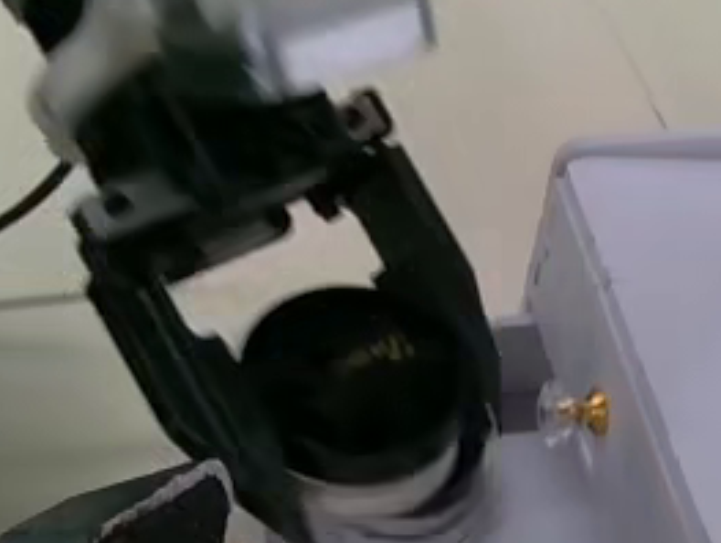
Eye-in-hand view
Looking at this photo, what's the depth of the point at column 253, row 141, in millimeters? 251 millimeters
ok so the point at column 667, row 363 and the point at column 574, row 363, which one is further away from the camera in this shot The point at column 574, row 363
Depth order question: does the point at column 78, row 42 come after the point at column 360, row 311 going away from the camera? No
